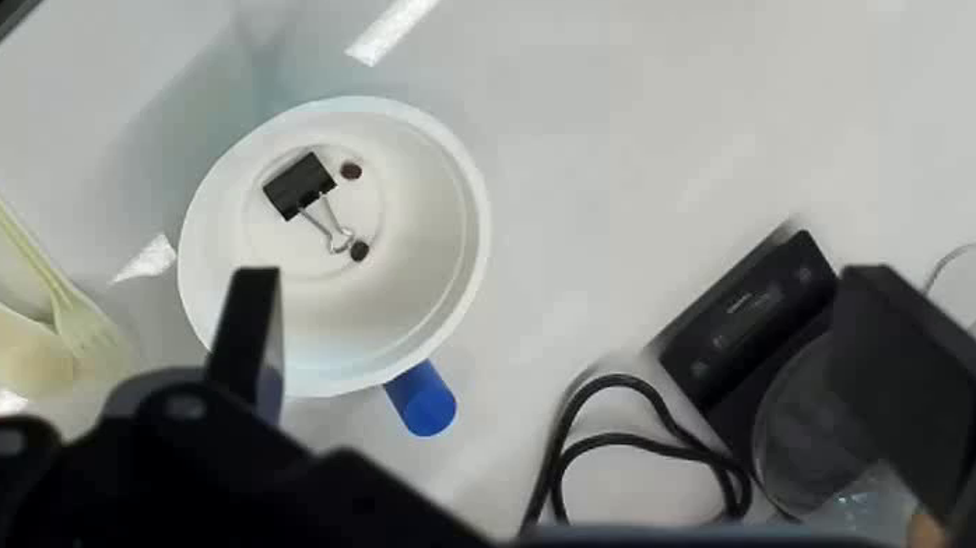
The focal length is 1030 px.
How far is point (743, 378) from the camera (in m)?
0.64
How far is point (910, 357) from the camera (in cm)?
13.7
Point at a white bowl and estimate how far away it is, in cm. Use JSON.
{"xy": [420, 281], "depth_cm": 53.7}
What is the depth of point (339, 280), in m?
0.55
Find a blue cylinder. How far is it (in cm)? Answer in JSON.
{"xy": [420, 399], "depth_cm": 52.2}
